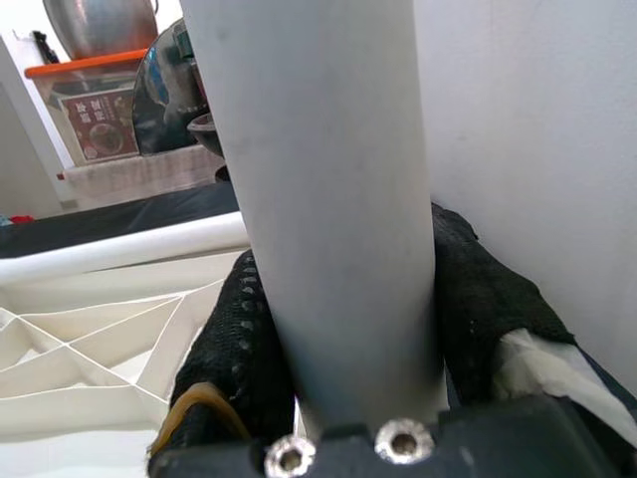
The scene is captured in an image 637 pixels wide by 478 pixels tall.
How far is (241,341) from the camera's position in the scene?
0.206ft

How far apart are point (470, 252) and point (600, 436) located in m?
0.033

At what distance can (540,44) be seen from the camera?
0.385 metres

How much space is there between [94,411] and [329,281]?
0.790ft

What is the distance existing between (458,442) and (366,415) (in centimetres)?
2.1

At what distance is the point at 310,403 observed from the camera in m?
0.075

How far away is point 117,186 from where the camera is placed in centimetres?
71.7

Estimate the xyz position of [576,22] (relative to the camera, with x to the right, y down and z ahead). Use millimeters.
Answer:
(218, -180, 341)

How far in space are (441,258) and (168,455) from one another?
0.054 meters

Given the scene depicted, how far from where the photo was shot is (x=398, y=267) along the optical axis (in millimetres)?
62

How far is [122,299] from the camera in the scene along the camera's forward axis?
34.0 centimetres

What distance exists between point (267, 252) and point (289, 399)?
0.029 meters

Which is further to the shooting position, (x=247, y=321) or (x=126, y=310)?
(x=126, y=310)

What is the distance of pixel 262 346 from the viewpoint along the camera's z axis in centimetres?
6.6

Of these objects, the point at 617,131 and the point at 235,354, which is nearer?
the point at 235,354

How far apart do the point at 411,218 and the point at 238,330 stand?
3.3cm

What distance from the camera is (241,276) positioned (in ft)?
0.247

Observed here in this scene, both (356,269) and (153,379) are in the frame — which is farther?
(153,379)

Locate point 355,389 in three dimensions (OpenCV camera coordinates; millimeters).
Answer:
(6, 27, 70)

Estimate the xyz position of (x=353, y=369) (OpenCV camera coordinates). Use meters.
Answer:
(0.006, 0.023, 0.068)

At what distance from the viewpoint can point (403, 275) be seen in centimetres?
6.4
